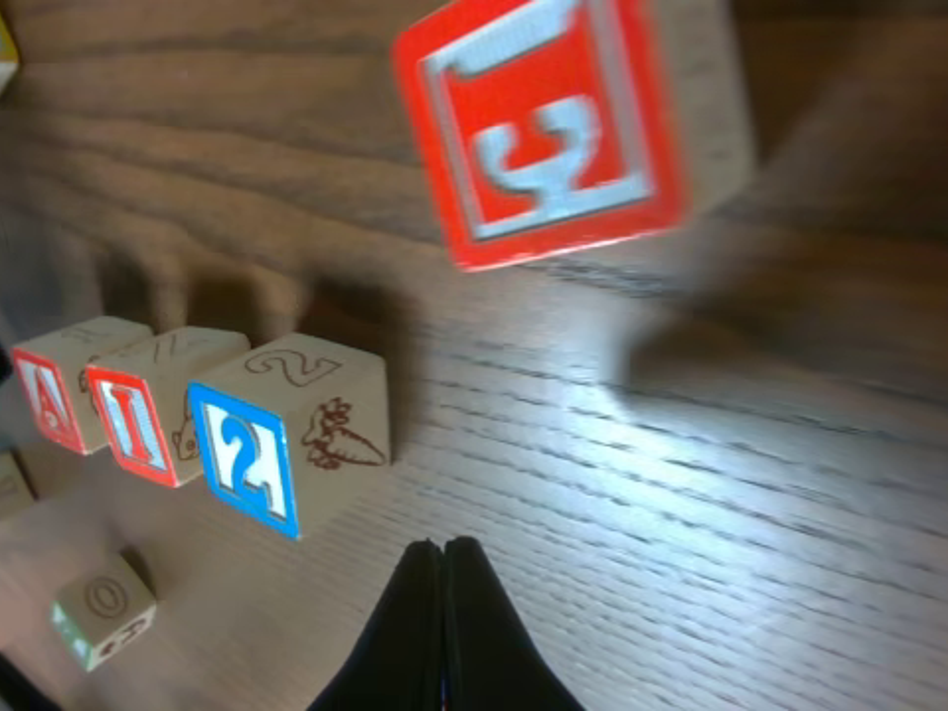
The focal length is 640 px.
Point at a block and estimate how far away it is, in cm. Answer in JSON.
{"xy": [52, 356], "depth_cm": 17.5}
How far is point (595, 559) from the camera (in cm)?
12.4
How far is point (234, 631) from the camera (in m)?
0.24
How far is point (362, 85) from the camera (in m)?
0.12
